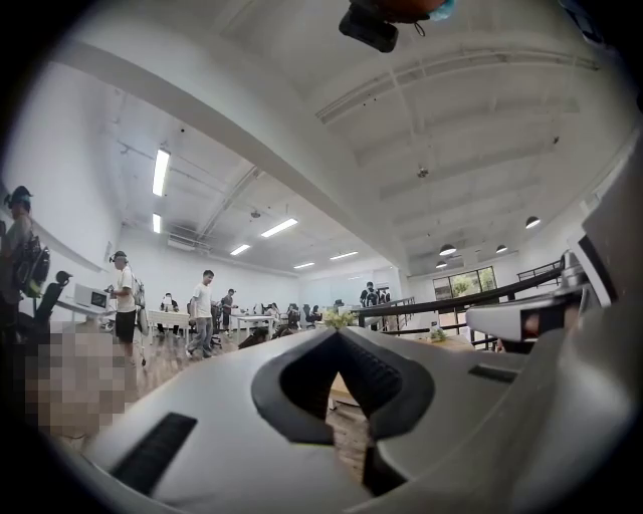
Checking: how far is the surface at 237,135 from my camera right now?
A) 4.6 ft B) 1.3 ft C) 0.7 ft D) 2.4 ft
D
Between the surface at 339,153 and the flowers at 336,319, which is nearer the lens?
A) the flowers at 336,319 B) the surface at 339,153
A
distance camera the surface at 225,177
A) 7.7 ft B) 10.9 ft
A
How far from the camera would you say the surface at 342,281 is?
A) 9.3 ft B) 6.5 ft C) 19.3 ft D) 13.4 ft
C
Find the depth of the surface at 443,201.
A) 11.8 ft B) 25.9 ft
A
